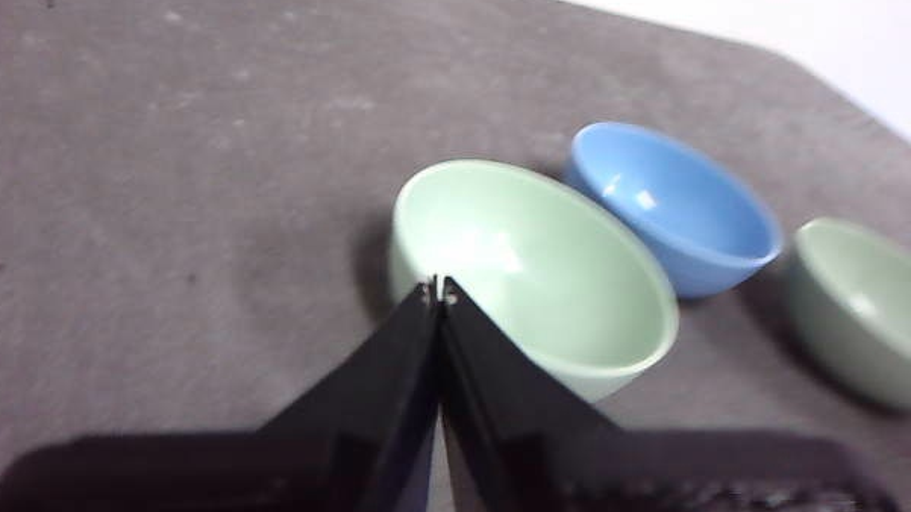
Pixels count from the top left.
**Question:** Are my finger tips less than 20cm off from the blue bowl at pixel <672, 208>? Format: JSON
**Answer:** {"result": false}

